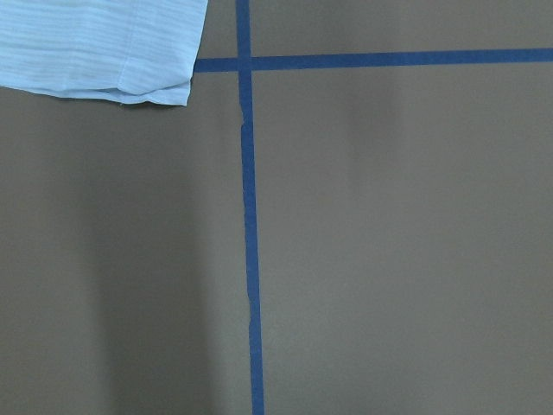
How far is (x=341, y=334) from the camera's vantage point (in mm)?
330

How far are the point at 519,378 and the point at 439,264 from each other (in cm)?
12.4

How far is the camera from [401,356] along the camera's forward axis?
0.334m

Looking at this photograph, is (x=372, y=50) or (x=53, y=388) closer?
(x=372, y=50)

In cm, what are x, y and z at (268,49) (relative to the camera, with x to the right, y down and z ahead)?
(-0.7, -11.9, 30.4)

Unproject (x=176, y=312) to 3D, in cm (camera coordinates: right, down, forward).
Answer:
(-8.2, 8.6, 32.4)

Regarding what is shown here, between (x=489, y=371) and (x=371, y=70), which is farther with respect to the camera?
(x=489, y=371)

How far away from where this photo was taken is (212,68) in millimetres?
305

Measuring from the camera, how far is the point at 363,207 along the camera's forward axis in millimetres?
320

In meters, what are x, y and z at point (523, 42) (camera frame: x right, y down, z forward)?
(0.191, -0.127, 0.309)

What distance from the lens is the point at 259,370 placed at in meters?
0.331

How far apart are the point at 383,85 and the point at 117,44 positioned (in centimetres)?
20.4

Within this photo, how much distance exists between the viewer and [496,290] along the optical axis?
1.084ft

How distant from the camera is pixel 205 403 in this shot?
1.092 feet

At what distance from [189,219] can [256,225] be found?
0.053 meters

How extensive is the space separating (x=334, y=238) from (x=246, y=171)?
0.088 meters

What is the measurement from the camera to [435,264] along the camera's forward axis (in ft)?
1.071

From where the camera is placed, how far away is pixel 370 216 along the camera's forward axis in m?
0.321

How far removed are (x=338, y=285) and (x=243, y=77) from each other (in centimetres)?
18.1

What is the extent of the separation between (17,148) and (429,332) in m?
0.360
